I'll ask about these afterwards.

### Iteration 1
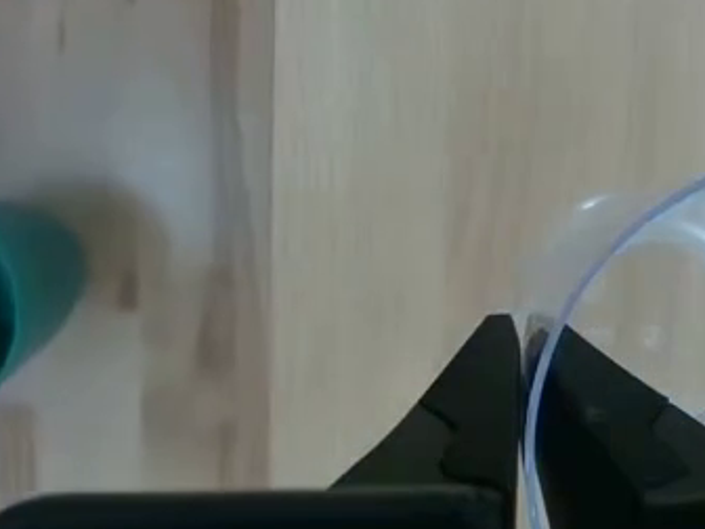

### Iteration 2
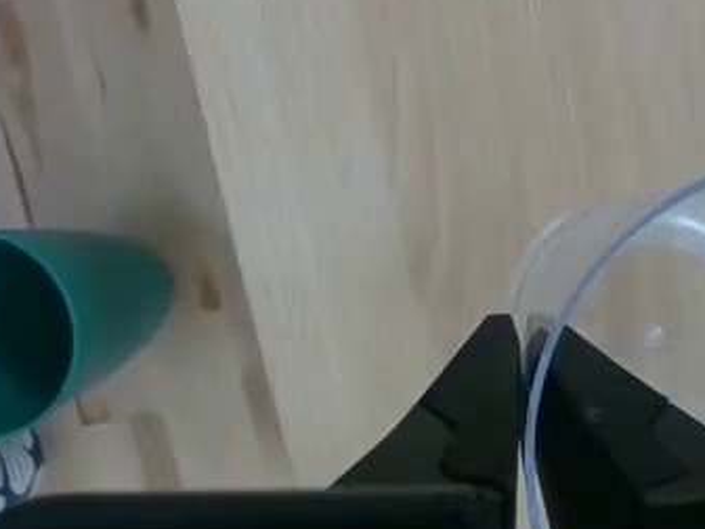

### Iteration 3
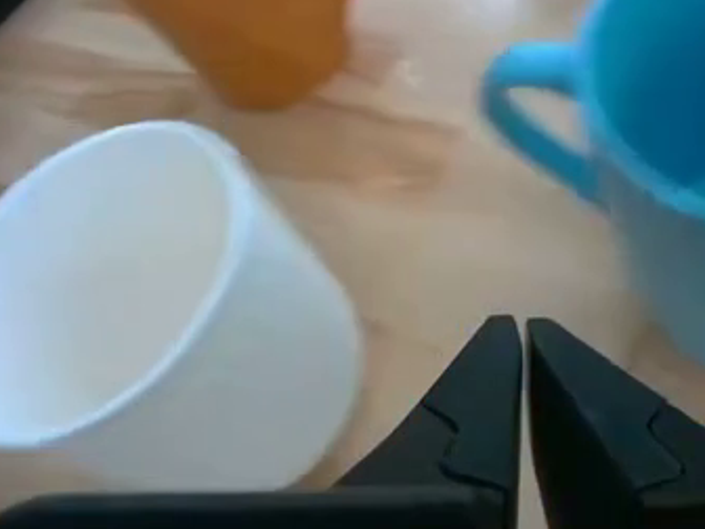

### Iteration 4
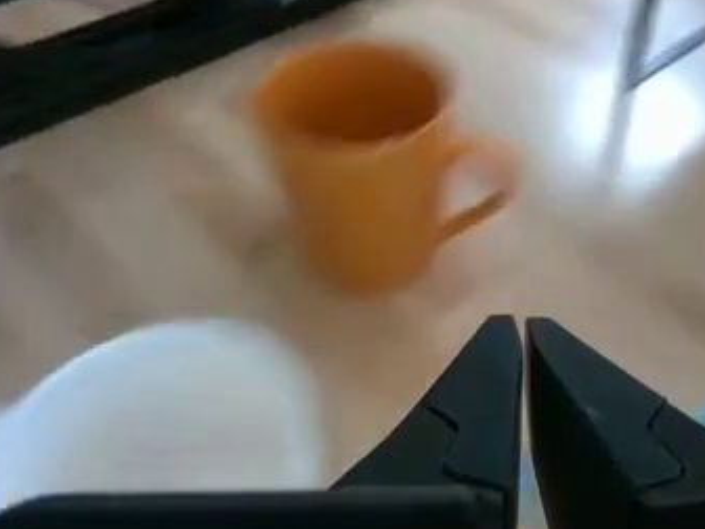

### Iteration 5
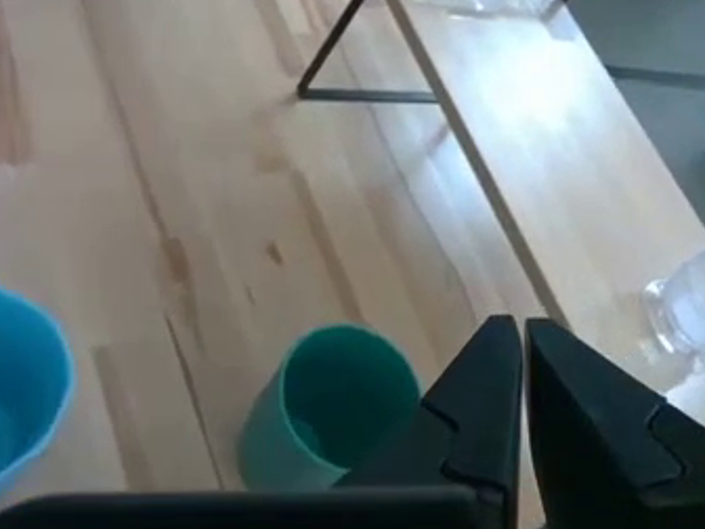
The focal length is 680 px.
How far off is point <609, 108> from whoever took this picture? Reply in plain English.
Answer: About 519 mm.
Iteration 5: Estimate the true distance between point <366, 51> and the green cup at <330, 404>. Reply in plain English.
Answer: ~373 mm
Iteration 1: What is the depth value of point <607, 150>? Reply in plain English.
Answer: Point <607, 150> sits about 193 mm away.
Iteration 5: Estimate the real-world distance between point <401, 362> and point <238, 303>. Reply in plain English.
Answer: Best guess: 141 mm.
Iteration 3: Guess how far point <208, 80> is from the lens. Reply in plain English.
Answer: Estimated at 312 mm.
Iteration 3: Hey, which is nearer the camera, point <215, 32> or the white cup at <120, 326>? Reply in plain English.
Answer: The white cup at <120, 326> is closer.
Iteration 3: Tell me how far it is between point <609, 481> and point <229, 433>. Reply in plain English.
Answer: Roughly 124 mm.
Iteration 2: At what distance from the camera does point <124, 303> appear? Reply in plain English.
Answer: 311 mm from the camera.
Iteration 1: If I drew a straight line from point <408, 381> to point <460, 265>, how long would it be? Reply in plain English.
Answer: Straight line: 37 mm.
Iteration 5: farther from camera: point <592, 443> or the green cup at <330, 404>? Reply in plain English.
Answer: The green cup at <330, 404>, by depth.
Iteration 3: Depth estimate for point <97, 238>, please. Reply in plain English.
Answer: Roughly 210 mm.
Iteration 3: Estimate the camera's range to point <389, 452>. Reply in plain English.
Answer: 66 mm, roughly.
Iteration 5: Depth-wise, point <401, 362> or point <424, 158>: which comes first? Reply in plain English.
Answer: Point <401, 362>, I think.
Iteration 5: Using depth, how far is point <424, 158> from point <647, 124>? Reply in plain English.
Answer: ~2297 mm
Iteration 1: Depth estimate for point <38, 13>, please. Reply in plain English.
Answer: Depth: 325 mm.
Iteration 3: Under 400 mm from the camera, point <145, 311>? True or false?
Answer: True.
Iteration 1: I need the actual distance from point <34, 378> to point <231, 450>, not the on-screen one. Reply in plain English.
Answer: 96 mm or so.
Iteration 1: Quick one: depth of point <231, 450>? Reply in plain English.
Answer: Roughly 357 mm from the viewpoint.
